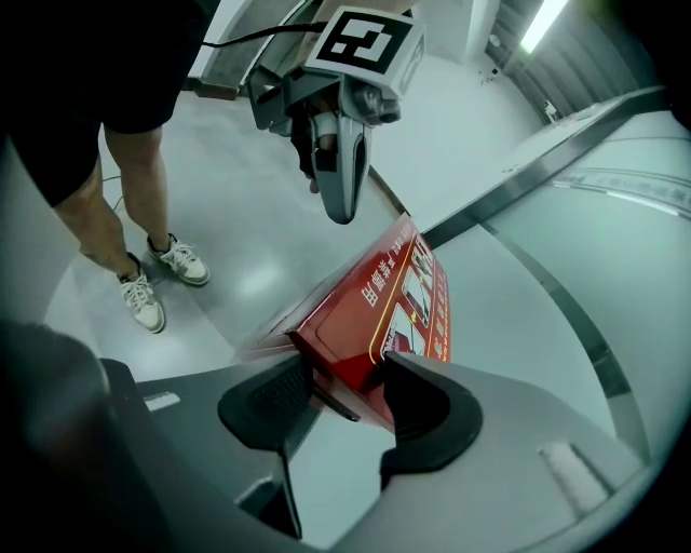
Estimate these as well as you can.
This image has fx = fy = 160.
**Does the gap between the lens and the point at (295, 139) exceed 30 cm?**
no

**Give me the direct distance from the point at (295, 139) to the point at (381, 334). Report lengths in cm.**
21.0

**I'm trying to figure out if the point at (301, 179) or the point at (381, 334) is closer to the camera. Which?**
point at (381, 334)

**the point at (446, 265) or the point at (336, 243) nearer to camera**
point at (446, 265)

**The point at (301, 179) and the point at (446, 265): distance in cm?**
129.1

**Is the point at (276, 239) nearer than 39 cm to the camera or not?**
no

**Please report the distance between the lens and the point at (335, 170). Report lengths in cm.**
12.2

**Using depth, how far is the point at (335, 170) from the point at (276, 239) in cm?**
82.3

